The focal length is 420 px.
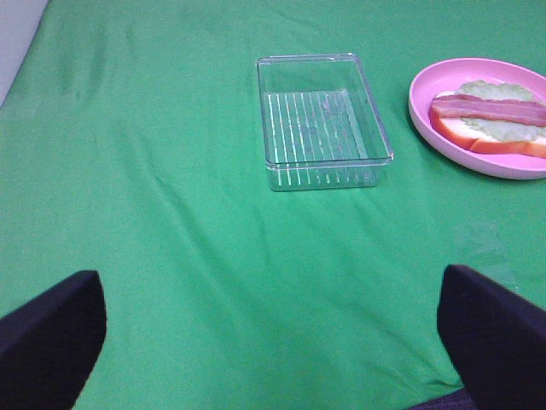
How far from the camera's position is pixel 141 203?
0.448m

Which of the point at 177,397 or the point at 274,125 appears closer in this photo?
the point at 177,397

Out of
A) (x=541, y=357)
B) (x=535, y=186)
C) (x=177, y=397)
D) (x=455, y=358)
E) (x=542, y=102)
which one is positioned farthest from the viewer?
(x=542, y=102)

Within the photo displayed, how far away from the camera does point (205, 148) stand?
1.655 feet

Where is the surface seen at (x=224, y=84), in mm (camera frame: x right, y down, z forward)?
(-65, -142, 585)

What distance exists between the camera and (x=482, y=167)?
46.6 centimetres

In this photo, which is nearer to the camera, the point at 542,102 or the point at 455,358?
the point at 455,358

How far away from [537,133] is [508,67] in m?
0.129

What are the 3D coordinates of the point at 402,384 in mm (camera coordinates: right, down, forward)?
(105, 159, 340)

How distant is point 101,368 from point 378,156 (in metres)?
0.334

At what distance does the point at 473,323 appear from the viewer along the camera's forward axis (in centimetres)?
10.4

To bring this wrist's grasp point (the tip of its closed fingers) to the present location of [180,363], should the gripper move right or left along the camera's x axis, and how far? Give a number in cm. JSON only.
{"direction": "left", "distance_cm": 7.4}

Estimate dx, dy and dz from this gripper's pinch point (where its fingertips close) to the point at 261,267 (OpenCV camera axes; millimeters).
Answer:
(-9, 46, 282)

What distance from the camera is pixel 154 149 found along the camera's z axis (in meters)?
0.501

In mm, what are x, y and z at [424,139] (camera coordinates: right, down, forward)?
(189, -57, 521)

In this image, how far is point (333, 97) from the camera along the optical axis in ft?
1.869

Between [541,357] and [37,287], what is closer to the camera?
[541,357]

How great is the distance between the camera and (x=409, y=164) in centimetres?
49.4

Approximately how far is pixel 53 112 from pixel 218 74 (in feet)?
0.722

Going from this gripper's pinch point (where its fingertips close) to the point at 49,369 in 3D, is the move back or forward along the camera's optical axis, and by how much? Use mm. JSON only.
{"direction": "back", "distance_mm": 28}

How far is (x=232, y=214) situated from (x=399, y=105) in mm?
279

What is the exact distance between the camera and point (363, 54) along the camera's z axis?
25.12 inches

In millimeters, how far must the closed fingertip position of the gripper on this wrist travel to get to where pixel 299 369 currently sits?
254

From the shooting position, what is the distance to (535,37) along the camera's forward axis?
0.676 metres

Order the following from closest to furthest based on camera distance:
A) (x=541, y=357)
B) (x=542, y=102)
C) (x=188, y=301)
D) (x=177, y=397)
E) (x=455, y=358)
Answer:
(x=541, y=357), (x=455, y=358), (x=177, y=397), (x=188, y=301), (x=542, y=102)

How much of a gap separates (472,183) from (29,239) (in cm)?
47.1

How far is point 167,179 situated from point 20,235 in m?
0.152
